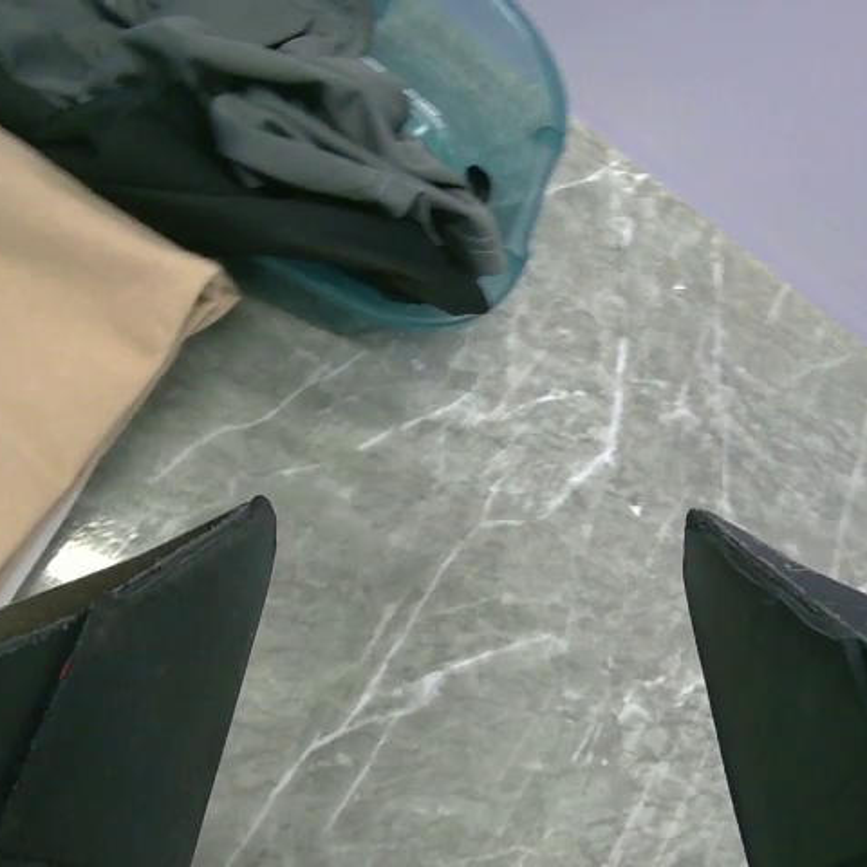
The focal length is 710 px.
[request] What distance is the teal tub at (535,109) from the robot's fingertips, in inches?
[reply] 13.8
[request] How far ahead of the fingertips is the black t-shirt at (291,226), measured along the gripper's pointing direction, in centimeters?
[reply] 14.7
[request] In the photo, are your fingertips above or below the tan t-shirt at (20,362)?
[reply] below
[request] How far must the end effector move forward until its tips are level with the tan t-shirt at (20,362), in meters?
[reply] 0.093
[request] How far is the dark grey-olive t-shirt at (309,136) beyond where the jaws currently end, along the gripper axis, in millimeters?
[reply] 198
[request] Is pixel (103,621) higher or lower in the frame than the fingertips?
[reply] lower
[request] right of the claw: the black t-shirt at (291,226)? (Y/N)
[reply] N
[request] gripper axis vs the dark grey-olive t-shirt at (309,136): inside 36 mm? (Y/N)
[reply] N
